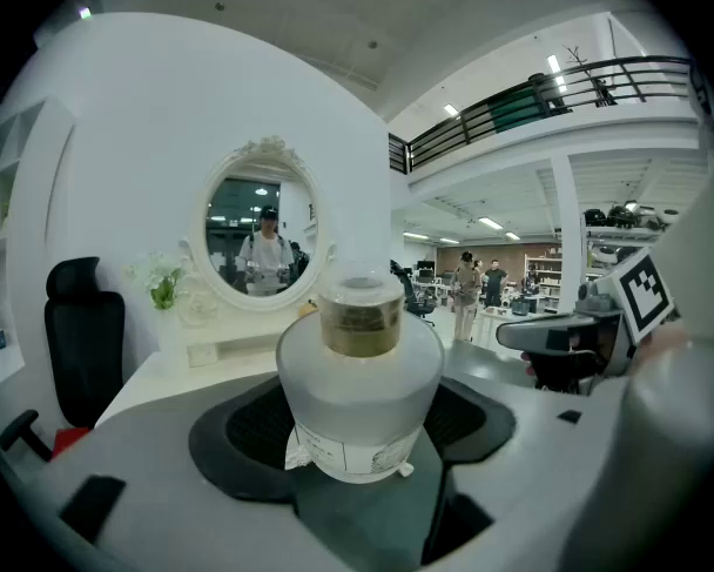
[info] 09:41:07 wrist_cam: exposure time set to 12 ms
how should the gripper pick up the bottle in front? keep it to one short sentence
grip it gently around the body and keep it upright.
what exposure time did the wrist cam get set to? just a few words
12 ms
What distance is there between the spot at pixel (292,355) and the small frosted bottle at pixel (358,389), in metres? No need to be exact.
I'd say 0.03 m.
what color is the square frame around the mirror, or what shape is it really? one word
oval
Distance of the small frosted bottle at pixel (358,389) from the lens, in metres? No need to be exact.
It's 0.06 m away.
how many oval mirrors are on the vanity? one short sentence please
there is one oval mirror.
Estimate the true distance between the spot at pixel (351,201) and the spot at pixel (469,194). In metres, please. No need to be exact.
Somewhere around 3.41 m.
